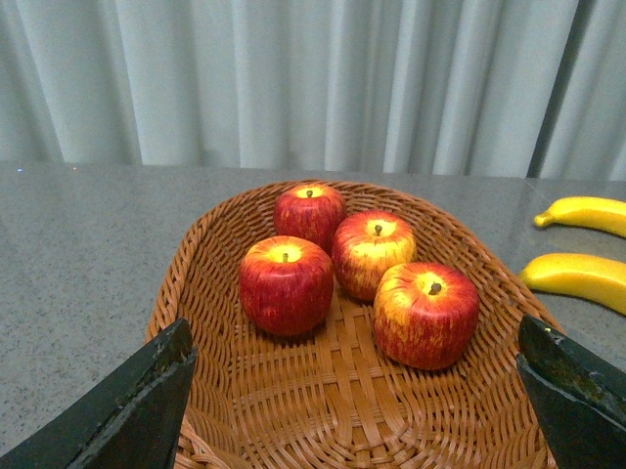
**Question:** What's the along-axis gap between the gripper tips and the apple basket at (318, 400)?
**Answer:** 8.7 cm.

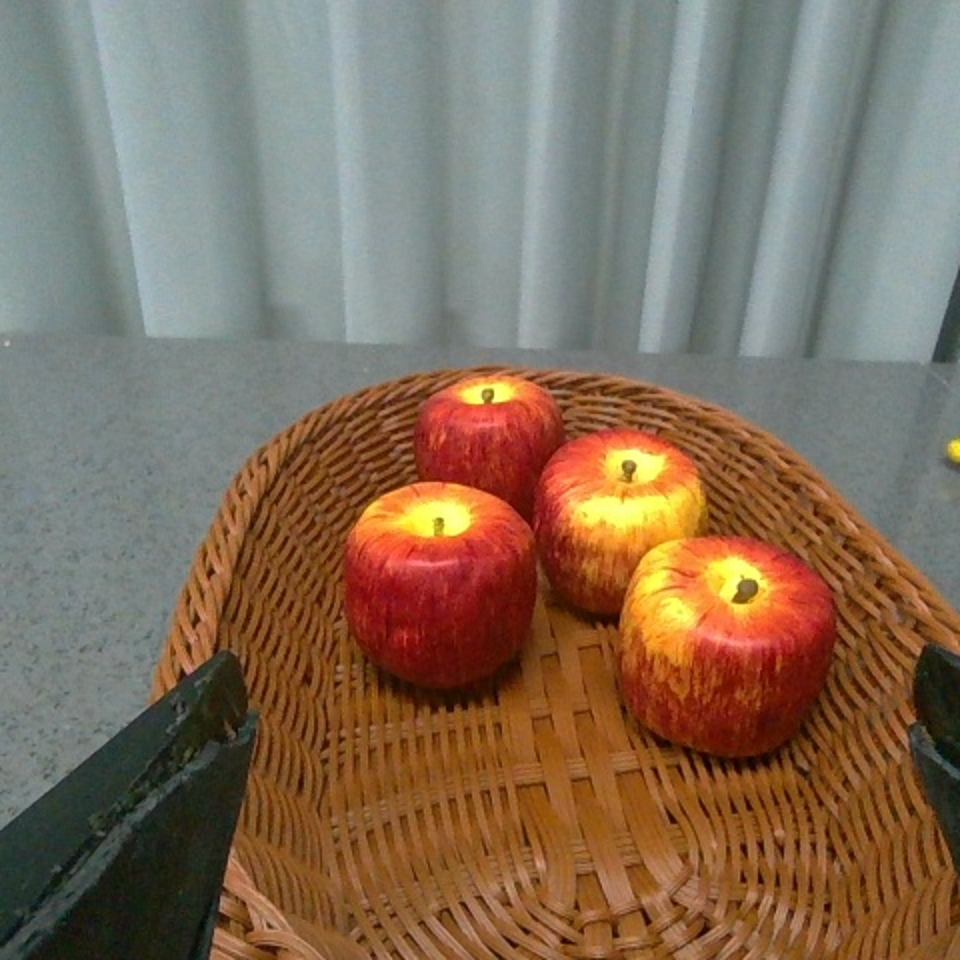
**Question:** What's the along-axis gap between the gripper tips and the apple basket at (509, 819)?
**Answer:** 8.6 cm.

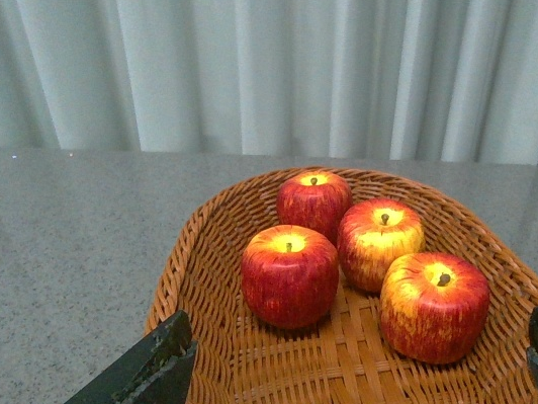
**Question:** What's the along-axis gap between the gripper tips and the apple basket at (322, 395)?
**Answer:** 8.6 cm.

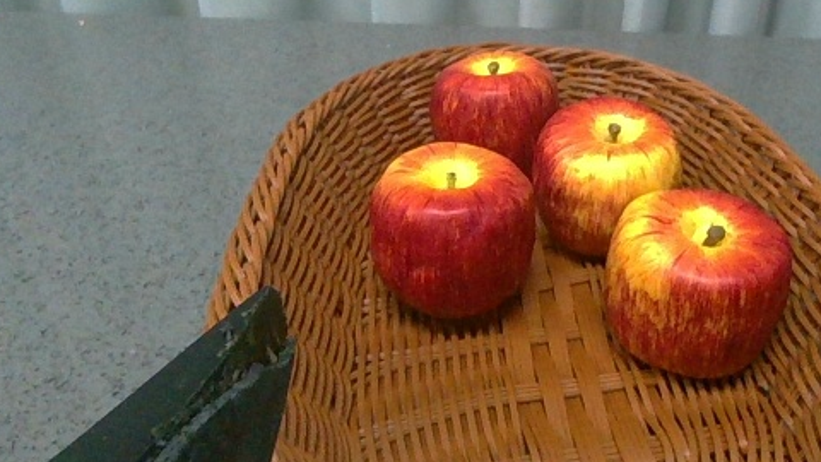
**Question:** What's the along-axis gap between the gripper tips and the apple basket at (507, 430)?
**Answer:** 8.6 cm.

